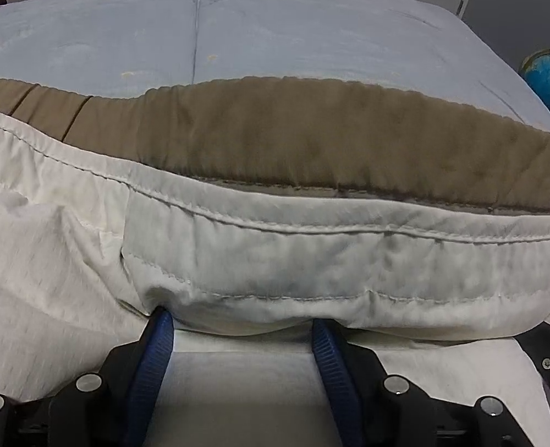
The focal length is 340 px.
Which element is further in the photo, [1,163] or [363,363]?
[1,163]

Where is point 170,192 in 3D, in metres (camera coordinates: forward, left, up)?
(0.104, 0.033, 0.010)

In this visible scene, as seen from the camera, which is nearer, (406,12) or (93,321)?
(93,321)

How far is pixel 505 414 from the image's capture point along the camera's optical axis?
53 mm

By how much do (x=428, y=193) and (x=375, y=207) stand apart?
0.066 feet

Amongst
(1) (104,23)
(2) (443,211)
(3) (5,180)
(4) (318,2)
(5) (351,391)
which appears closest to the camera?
(5) (351,391)

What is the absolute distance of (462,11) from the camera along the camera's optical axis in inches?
62.46

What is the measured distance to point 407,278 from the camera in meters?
0.103

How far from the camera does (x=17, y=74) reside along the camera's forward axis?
27.6 centimetres

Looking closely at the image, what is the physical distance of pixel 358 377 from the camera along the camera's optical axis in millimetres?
76

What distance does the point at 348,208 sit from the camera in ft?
0.313

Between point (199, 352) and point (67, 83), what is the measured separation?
29.8cm

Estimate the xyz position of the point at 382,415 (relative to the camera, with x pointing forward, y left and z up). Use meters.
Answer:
(0.063, -0.025, -0.041)

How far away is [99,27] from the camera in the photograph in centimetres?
35.2

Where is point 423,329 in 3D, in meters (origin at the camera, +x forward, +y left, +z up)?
(0.107, -0.053, -0.036)

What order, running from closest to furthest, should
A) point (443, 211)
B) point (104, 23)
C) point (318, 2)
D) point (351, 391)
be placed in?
point (351, 391)
point (443, 211)
point (104, 23)
point (318, 2)

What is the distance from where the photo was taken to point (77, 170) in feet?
0.402

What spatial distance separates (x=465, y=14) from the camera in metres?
1.595

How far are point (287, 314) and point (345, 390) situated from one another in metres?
0.033

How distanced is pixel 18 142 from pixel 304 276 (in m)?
0.139

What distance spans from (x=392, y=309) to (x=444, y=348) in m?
0.042

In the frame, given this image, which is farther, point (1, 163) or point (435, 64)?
point (435, 64)

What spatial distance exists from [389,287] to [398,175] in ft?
0.115
